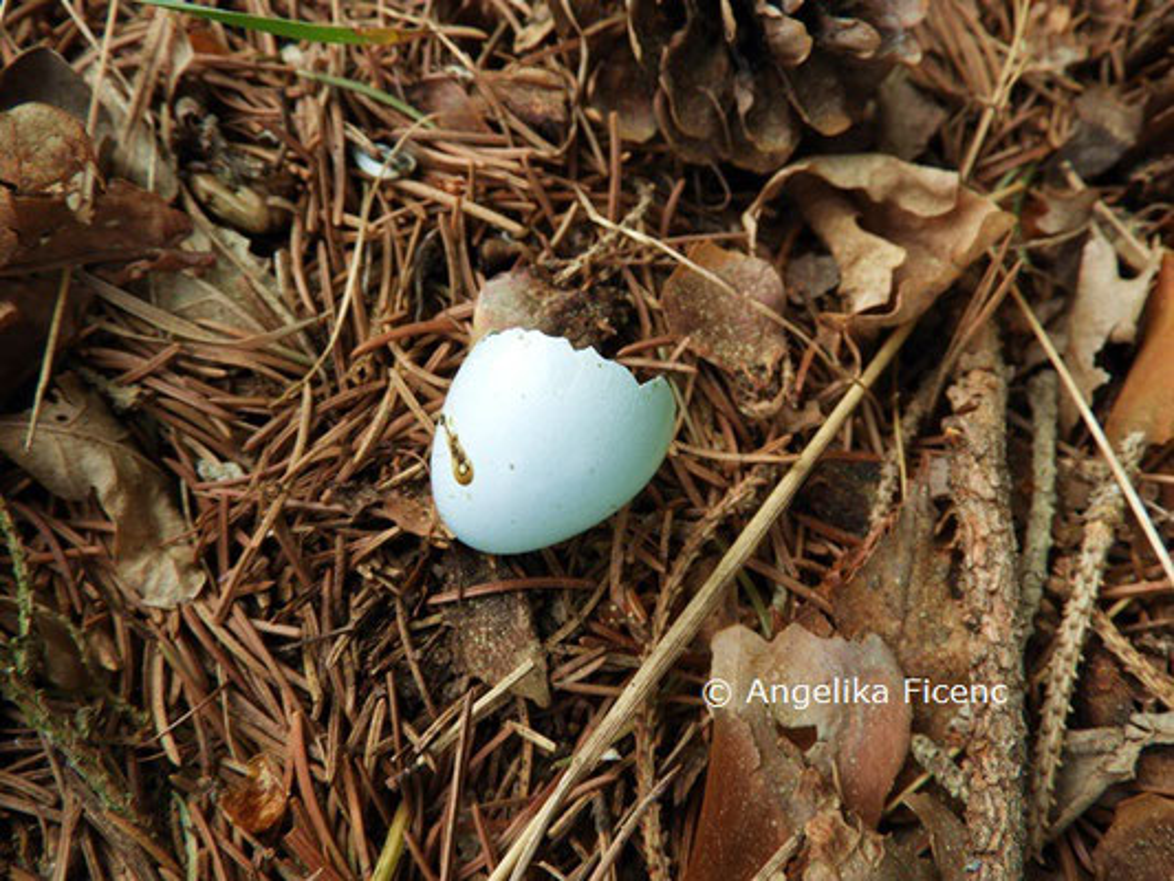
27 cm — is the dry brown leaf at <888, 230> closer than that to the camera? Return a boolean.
True
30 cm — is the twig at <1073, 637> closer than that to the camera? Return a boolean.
True
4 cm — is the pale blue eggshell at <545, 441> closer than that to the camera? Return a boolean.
False
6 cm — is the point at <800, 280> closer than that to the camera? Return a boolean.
False
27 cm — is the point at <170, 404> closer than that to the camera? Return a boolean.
True
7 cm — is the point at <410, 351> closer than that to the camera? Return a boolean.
False
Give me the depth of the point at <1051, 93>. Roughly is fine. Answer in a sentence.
The point at <1051, 93> has a depth from the camera of 13 cm.
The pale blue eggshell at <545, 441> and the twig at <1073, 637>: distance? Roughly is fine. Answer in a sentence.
The actual distance between the pale blue eggshell at <545, 441> and the twig at <1073, 637> is close to 5 cm.
